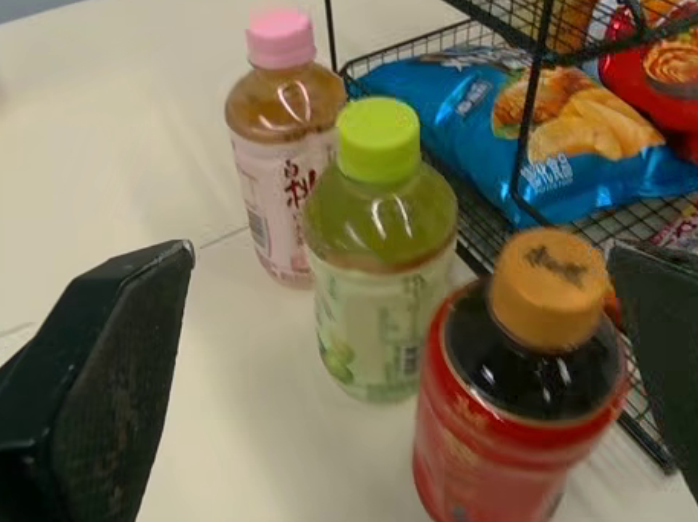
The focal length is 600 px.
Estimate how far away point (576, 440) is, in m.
0.174
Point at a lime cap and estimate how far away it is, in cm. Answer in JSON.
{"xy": [379, 130], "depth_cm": 20.7}
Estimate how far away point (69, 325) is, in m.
0.069
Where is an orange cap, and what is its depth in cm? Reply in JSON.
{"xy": [549, 287], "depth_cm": 16.0}
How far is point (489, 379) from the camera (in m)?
0.176
